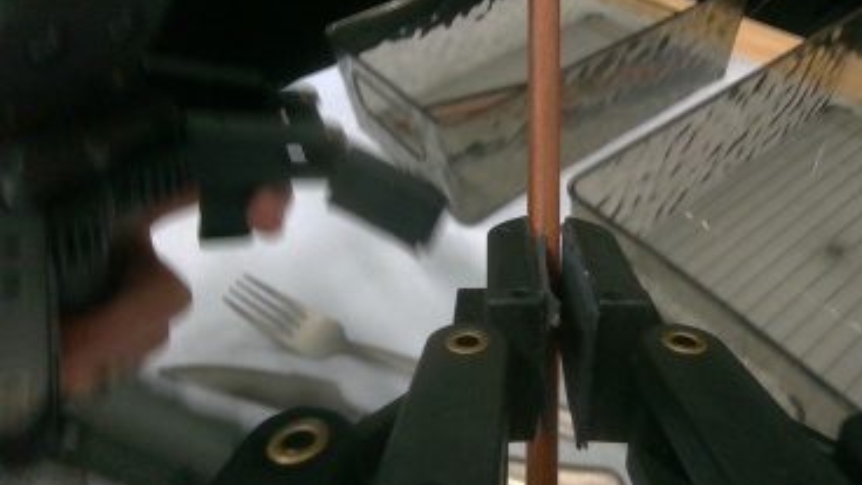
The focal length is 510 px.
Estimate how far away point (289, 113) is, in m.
0.167
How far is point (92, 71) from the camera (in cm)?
13.0
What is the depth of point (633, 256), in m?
0.197
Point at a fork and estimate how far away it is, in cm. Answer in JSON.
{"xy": [293, 324], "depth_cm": 26.8}
